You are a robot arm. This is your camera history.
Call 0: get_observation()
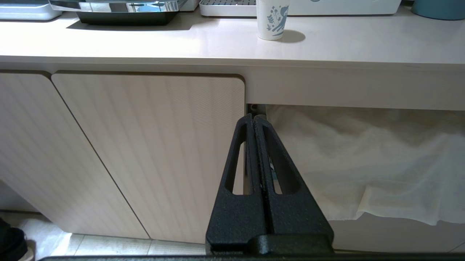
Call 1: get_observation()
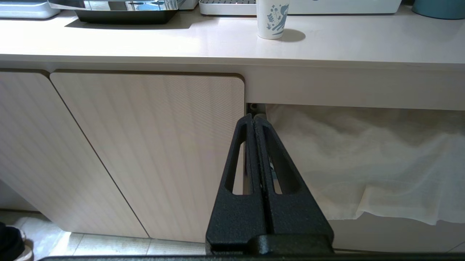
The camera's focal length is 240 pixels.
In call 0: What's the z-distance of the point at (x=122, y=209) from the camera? 0.859 m or so.
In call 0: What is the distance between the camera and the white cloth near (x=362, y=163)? Roughly 0.721 m from the viewpoint.
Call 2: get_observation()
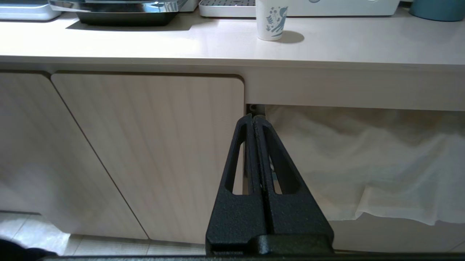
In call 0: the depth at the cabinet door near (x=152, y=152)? Close to 0.616 m.
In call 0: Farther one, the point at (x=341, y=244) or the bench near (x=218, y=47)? The point at (x=341, y=244) is further away.
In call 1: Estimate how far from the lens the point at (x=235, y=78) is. Maybe 0.444 m.
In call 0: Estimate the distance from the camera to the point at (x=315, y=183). 0.750 m from the camera.
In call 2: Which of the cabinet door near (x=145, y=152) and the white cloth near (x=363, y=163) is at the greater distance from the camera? The white cloth, by depth.
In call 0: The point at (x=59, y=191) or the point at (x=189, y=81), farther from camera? the point at (x=59, y=191)
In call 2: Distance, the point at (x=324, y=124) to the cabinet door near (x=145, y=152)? Approximately 0.538 m.
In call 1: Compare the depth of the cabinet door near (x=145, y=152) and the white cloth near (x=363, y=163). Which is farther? The white cloth.
